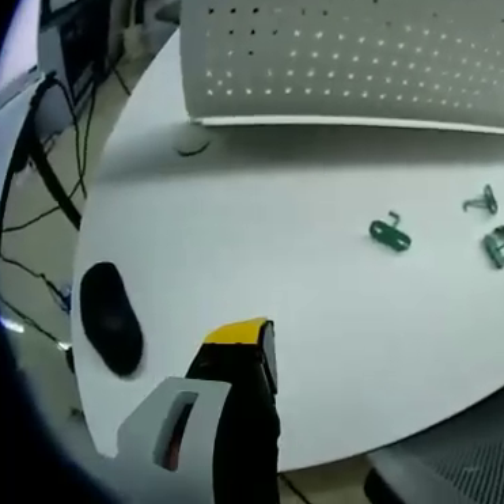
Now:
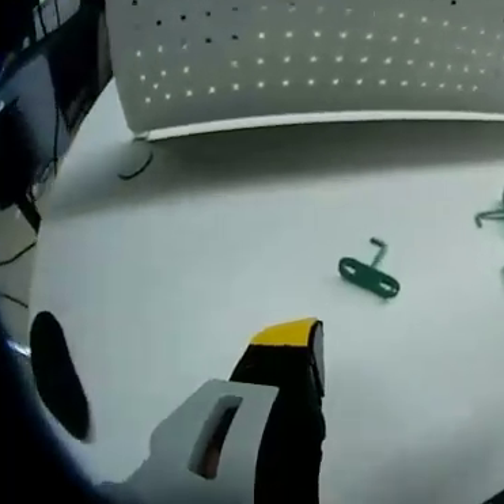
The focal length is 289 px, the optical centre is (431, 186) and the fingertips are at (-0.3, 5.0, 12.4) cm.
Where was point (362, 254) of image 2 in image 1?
[385, 220]
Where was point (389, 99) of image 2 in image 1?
[403, 107]
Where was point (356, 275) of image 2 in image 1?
[381, 233]
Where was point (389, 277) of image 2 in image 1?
[404, 235]
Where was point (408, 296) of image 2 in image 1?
[414, 252]
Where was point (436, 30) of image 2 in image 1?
[444, 50]
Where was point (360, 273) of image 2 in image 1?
[385, 232]
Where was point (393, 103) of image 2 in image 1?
[405, 111]
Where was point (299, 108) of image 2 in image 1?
[332, 110]
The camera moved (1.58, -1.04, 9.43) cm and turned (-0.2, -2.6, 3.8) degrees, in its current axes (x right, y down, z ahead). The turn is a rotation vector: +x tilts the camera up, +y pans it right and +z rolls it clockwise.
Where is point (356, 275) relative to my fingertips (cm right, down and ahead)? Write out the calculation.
In image 1: (381, 233)
Lens distortion: small
Without the rotation = (381, 233) rotated by (0.2, 2.6, -3.8) degrees = (398, 234)
Disparity in x = 398 - 356 = 42 px
Pixels from centre = 398 - 431 = -33 px
Depth = (focal length * move right - pixels from centre * move ahead) / disparity = (289 * 1.58 - (-33) * 9.43) / 42 = (456.62 - (-311.19)) / 42 = 767.81 / 42 = 18.3 cm
Right of the camera ~ -5.0 cm
Down from the camera ~ 6.0 cm
From the fingertips = (right, down, depth) - fingertips = (-5.0, 6.0, 18.3) - (-0.3, 5.0, 12.4) = (-4.7, 1.0, 5.9) cm
Between the fingers? no
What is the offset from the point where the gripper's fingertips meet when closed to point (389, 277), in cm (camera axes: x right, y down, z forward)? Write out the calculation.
In image 1: (404, 235)
Lens distortion: small
Without the rotation = (404, 235) rotated by (0.2, 2.6, -3.8) degrees = (420, 235)
Disparity in y = 235 - 277 = -42 px
Pixels from centre = 235 - 186 = 49 px
Depth = (focal length * move down - pixels from centre * move ahead) / disparity = (289 * (-1.04) - 49 * 9.43) / (-42) = (-300.56 - 462.07) / (-42) = -762.63 / (-42) = 18.2 cm
Right of the camera ~ -2.8 cm
Down from the camera ~ 6.0 cm
From the fingertips = (right, down, depth) - fingertips = (-2.8, 6.0, 18.2) - (-0.3, 5.0, 12.4) = (-2.5, 1.0, 5.8) cm
Between the fingers? no
